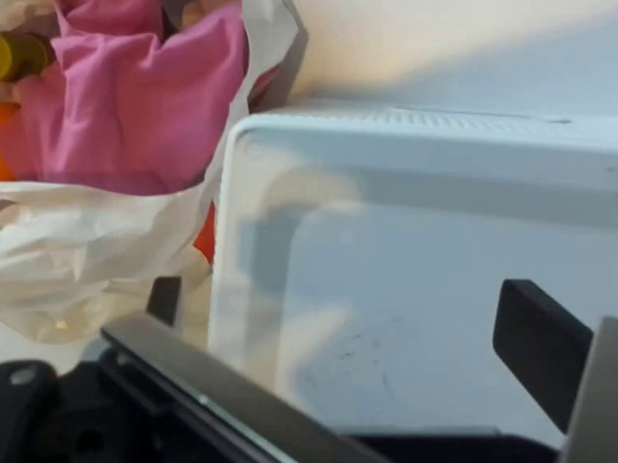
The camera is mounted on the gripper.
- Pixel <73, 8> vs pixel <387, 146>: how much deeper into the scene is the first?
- 9.4 centimeters
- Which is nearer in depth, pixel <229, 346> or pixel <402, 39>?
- pixel <229, 346>
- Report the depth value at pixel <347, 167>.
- 31.3 centimeters
